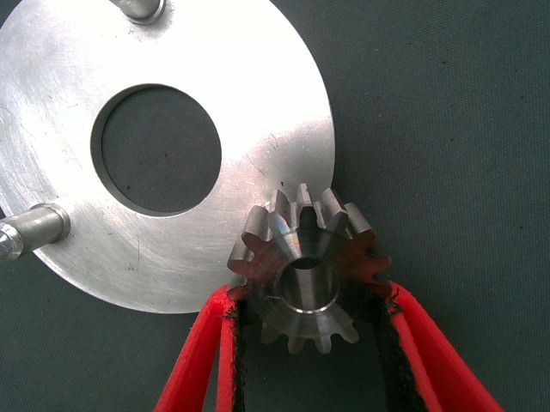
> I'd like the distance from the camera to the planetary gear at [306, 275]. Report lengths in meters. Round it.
The depth is 0.08 meters.
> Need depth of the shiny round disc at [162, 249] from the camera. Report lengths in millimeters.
I'd say 136 millimeters.
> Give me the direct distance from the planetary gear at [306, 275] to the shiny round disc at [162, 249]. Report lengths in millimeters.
Just about 76 millimeters.
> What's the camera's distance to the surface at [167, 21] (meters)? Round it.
0.12 meters.
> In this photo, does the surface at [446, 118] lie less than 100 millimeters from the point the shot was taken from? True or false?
false
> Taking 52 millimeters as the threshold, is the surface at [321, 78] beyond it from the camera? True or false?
true
